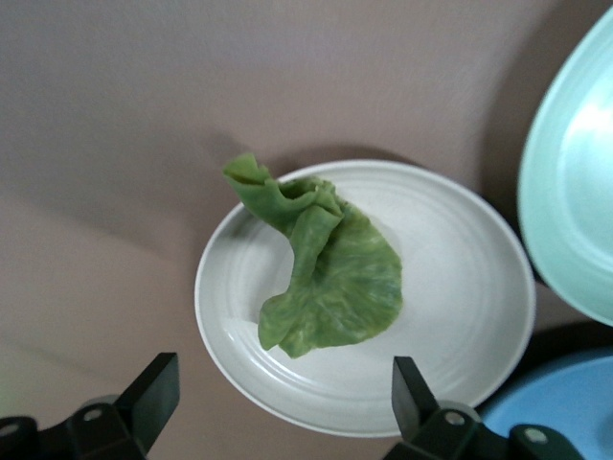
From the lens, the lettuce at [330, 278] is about 22 cm away.
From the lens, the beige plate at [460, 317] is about 23 cm away.
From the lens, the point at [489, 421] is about 25 cm away.
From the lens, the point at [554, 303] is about 23 cm away.
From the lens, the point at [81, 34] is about 20 cm away.
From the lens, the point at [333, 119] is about 20 cm away.
